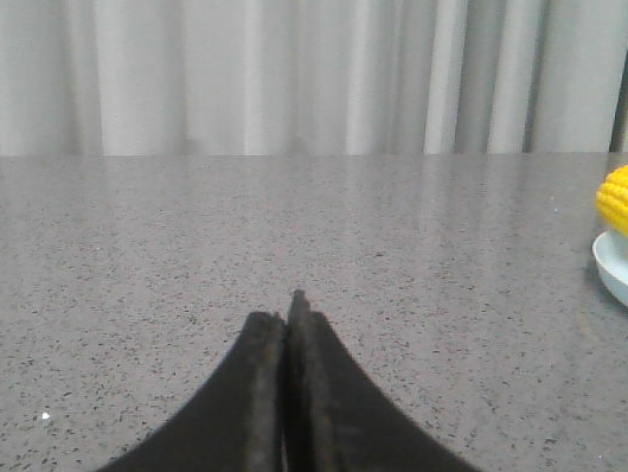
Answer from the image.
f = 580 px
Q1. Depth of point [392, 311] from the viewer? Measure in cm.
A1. around 35.2 centimeters

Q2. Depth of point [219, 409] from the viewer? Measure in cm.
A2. around 7.9 centimeters

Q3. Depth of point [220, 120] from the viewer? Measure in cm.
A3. around 73.0 centimeters

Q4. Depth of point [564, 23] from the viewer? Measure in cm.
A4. around 74.4 centimeters

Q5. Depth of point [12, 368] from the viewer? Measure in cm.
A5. around 28.9 centimeters

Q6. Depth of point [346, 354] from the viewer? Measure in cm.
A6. around 10.1 centimeters

